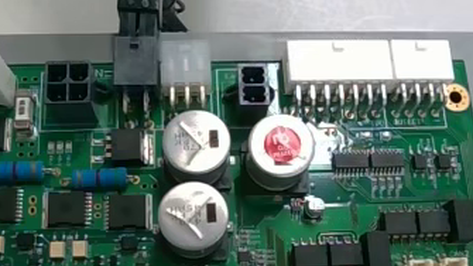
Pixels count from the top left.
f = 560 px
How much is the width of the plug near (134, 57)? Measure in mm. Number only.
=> 12
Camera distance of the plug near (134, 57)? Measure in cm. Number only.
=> 15.2
